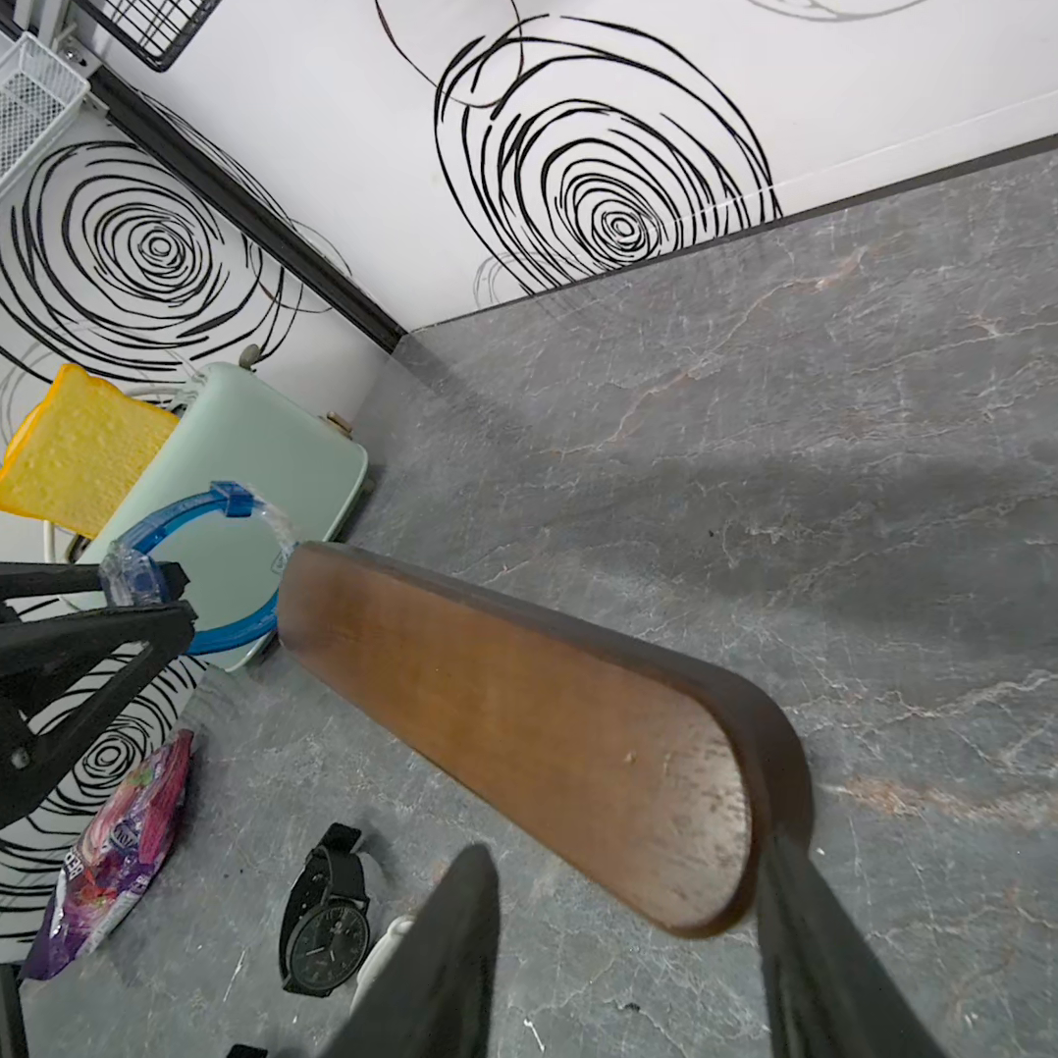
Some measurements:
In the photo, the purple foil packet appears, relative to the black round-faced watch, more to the left.
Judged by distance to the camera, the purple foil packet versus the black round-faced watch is farther.
